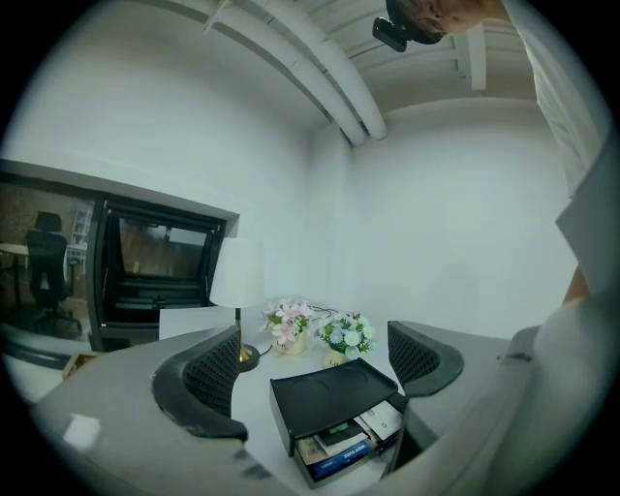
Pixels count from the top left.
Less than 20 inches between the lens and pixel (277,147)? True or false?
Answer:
false
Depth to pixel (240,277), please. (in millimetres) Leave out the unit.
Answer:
335
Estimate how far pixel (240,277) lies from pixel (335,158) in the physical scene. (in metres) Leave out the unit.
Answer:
1.308
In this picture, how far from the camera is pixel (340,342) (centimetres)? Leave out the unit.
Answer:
34.9
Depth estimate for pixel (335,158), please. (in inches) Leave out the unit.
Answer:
47.2
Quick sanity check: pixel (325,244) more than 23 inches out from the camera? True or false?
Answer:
true
